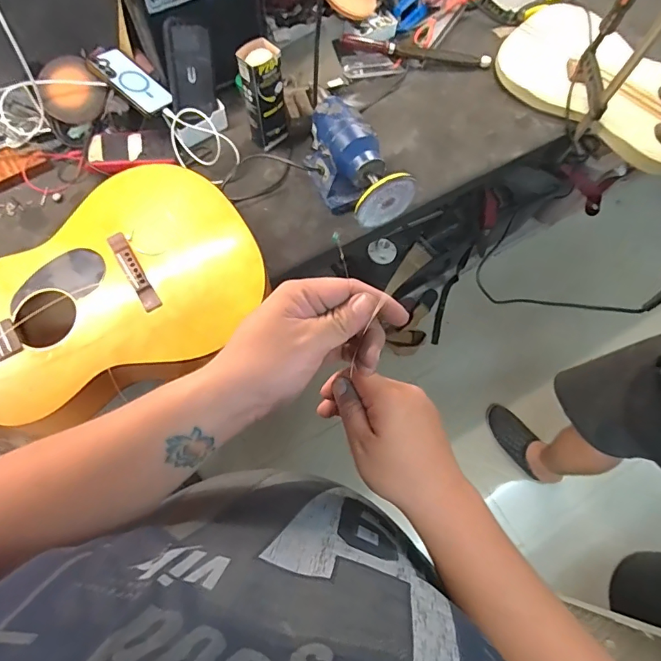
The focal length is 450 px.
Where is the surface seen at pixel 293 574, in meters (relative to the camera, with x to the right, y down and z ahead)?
(-0.023, 0.153, 0.281)

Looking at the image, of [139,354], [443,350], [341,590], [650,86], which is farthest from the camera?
[443,350]

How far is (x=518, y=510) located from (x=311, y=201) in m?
1.22

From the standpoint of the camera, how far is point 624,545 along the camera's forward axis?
4.421 feet

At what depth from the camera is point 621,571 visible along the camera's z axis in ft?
4.28

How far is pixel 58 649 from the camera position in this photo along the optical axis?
192mm

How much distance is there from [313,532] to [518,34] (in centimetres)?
121.4

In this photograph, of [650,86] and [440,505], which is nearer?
[440,505]

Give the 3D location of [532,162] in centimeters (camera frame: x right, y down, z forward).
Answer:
(58.6, -48.7, 129.4)

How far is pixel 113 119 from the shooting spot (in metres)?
0.87

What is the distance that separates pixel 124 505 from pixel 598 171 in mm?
1666

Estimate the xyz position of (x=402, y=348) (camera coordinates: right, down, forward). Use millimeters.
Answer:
(250, 64, 1555)

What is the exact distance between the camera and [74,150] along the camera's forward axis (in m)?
0.90

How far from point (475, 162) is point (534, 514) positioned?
3.734 feet

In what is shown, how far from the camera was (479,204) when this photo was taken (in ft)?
4.37

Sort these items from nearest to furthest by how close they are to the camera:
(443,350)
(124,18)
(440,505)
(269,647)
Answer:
1. (269,647)
2. (440,505)
3. (124,18)
4. (443,350)

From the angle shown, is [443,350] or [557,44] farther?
[443,350]

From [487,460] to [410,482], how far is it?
4.185 feet

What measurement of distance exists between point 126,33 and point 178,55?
0.14 m

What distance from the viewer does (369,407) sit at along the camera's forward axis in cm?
37.2

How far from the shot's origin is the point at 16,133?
0.86 m

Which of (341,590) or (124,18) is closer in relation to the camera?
(341,590)

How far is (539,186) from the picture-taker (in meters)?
1.33
